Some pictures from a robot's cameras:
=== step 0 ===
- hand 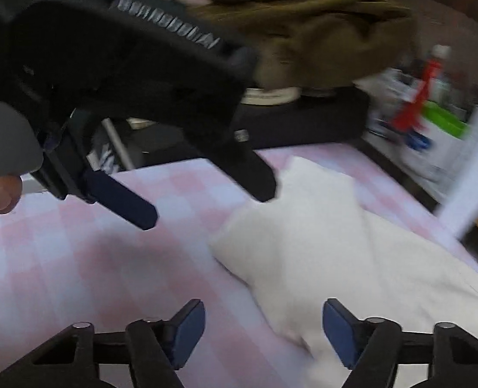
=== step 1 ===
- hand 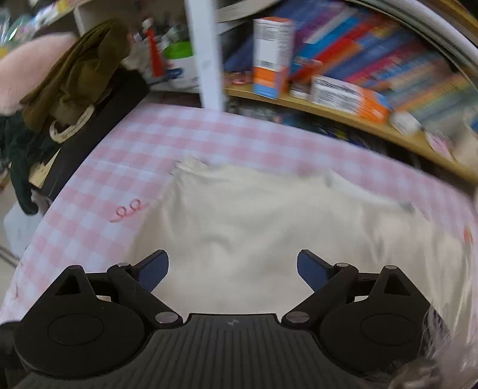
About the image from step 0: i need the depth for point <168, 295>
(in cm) It's about 19.8 cm away.
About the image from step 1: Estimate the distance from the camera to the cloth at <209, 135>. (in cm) It's 34.7 cm away.
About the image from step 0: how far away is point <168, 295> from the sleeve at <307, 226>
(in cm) ~14.2 cm
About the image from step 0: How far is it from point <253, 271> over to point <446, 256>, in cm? approx 23.0 cm
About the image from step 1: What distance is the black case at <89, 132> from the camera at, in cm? About 36.4 cm.
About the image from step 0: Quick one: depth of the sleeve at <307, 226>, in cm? It's about 28.3 cm away.
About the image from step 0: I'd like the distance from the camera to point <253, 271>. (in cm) The depth is 23.0 cm.
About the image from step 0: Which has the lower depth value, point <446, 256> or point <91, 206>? The nearer one is point <91, 206>.
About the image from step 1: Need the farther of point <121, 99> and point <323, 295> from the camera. Point <121, 99> is the more distant one.
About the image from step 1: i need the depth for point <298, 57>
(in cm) Depth: 34.2 cm.
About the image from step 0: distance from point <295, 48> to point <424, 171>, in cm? About 26.7 cm apart.
